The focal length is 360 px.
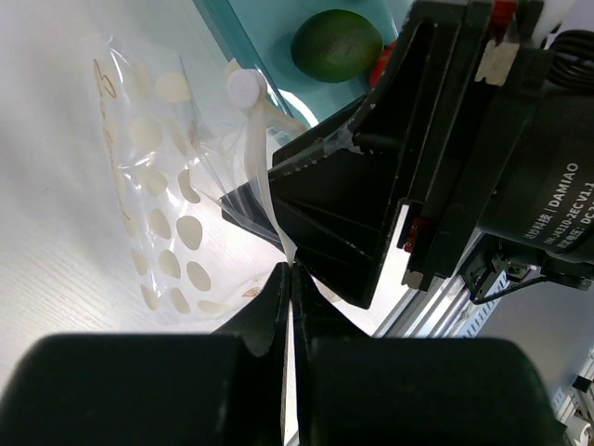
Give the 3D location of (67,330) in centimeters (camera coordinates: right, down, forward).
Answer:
(-18.2, 8.2, 28.2)

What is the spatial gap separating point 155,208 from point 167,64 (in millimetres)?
116

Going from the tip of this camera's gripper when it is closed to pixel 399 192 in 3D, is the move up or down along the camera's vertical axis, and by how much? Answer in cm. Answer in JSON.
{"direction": "up", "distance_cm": 2.9}

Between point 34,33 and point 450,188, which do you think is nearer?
point 450,188

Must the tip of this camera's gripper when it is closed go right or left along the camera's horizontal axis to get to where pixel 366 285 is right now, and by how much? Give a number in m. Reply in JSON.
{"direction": "right", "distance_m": 0.028}

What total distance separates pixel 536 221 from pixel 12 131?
31.1cm

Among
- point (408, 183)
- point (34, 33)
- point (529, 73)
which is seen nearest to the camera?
point (529, 73)

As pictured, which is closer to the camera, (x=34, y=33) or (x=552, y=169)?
(x=552, y=169)

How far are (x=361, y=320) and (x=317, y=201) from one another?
13.01 inches

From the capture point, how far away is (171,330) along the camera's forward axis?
12.74 inches

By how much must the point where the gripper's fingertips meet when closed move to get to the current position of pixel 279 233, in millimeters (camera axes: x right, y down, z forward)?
(-6, -16, 0)

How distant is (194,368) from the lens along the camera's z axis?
31 millimetres

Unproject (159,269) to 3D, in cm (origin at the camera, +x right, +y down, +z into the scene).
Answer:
(-11.8, 3.7, 30.6)

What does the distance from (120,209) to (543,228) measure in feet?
0.922

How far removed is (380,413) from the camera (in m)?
0.029

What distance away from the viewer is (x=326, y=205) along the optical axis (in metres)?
0.136

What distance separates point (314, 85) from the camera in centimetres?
35.5

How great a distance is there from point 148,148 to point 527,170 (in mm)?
264

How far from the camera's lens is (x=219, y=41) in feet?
1.000

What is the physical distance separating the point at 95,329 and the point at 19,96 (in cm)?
18.1

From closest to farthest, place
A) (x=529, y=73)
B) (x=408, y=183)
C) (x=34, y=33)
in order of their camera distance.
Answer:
(x=529, y=73) < (x=408, y=183) < (x=34, y=33)

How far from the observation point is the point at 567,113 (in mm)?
104

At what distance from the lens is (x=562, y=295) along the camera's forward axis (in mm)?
675

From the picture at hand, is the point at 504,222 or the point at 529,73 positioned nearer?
the point at 529,73

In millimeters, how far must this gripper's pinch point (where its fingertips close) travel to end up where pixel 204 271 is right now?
194

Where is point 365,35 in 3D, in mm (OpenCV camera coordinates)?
(59, -168, 317)

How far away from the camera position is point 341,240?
140 mm
